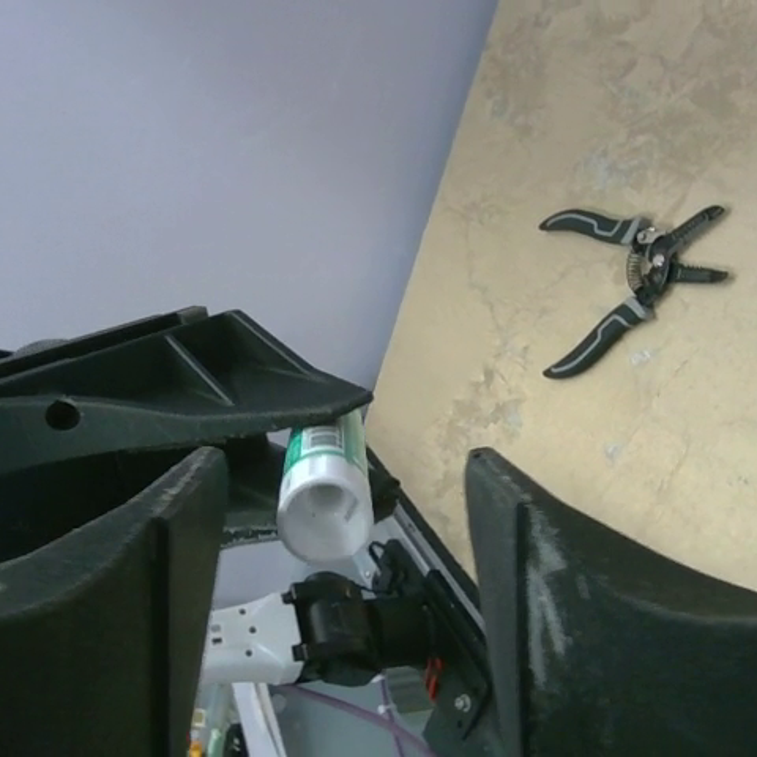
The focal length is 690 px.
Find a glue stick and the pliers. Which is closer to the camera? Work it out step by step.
Glue stick: pixel (324, 513), depth ~ 14.3 cm
Pliers: pixel (653, 268), depth ~ 45.7 cm
Depths: 14.3 < 45.7
Closer: glue stick
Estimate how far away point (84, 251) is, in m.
0.66
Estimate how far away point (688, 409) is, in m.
0.43
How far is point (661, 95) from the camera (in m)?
0.47
